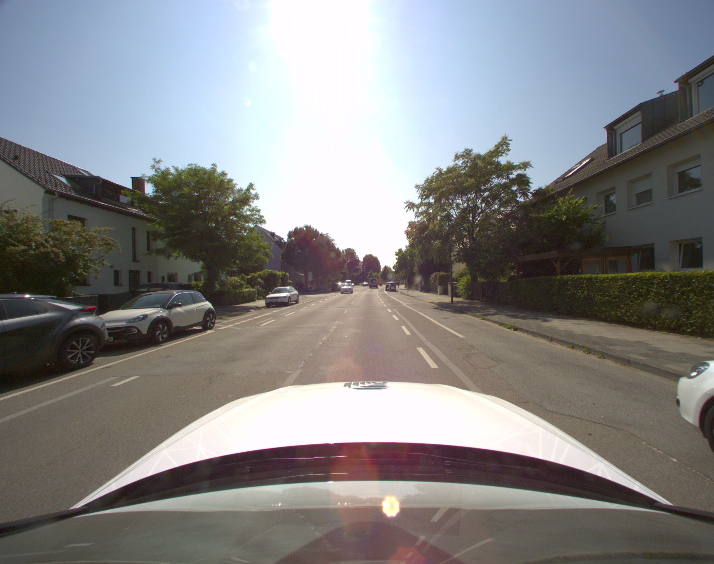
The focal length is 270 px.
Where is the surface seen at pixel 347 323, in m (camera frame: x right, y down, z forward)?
(-0.54, 1.54, 9.80)

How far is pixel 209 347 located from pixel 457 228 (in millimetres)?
15596

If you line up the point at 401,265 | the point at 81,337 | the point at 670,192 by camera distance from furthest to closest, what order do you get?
the point at 401,265, the point at 670,192, the point at 81,337

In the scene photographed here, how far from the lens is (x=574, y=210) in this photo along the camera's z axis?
12.6 metres

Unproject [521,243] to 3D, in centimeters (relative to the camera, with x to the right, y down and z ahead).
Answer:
(840, -194, 1408)

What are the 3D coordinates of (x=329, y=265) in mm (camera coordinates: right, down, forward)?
(-6919, -3111, 55971)

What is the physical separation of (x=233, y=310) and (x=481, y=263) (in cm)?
1479

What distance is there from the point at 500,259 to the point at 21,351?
662 inches

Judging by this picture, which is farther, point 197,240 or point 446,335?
point 197,240

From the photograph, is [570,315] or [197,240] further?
[197,240]

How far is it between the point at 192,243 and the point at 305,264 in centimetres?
2951

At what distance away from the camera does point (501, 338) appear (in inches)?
273

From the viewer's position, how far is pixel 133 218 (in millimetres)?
18830

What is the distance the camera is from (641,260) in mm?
12432

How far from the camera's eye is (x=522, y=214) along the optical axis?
16.4 metres

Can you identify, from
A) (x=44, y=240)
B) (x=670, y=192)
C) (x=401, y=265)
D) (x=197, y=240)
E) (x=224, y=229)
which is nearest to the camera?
(x=44, y=240)

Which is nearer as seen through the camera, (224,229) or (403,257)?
(224,229)

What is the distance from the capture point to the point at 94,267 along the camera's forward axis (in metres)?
10.0

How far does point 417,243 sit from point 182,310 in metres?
14.3

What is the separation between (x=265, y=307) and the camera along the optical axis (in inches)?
730

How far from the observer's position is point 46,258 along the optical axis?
28.2ft

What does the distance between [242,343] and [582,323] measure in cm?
1002

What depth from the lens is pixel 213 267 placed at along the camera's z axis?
66.0ft
